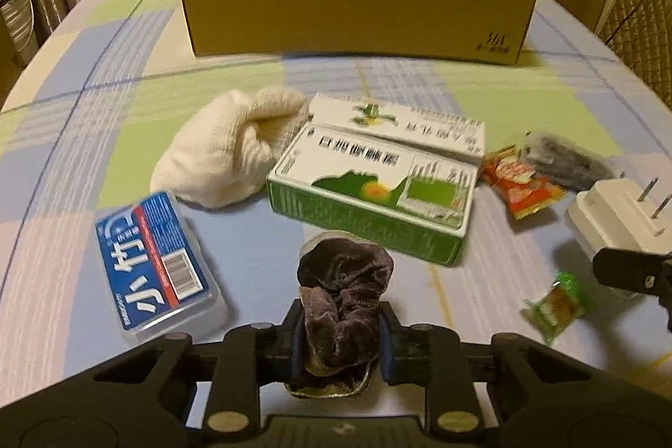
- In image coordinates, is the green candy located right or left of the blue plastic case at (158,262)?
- Right
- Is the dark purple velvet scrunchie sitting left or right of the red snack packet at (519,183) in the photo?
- Left
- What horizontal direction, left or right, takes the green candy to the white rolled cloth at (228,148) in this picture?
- Left
